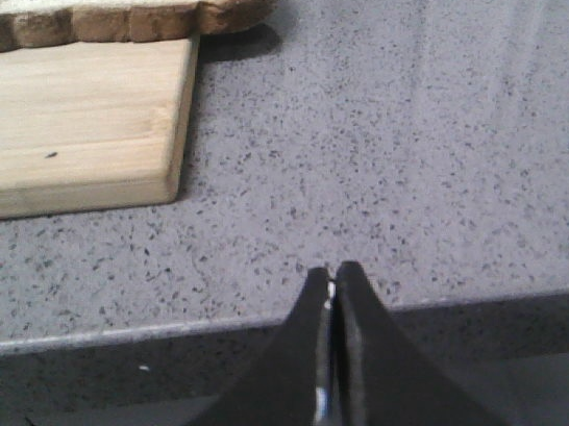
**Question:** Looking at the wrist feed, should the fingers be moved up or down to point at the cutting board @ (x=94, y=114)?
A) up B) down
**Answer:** A)

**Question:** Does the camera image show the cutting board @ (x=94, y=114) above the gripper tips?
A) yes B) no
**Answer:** A)

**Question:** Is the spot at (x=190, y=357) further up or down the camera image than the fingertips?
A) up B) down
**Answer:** B)

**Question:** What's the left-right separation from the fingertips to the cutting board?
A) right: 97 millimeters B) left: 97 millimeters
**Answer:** B)

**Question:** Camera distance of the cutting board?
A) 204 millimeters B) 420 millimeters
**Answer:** A)

